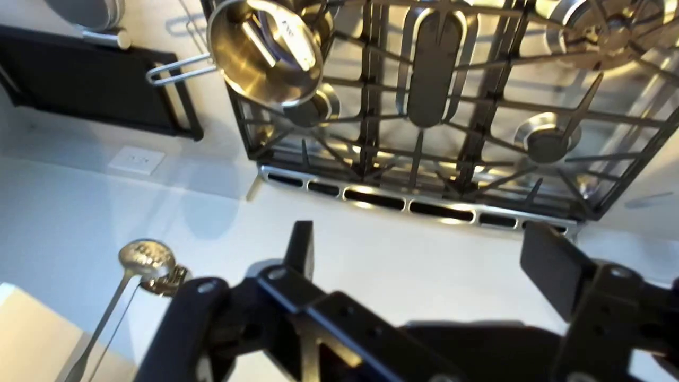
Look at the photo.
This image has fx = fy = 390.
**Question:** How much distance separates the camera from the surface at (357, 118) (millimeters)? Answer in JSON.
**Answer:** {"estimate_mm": 759}

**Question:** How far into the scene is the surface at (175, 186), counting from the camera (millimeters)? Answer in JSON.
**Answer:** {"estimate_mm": 982}

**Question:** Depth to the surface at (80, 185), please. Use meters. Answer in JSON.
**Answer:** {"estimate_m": 0.994}

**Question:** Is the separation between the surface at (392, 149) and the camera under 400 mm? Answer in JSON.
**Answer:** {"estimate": false}

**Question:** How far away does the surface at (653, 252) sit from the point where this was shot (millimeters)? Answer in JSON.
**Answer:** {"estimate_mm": 851}

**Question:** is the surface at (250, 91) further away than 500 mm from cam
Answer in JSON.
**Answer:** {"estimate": true}

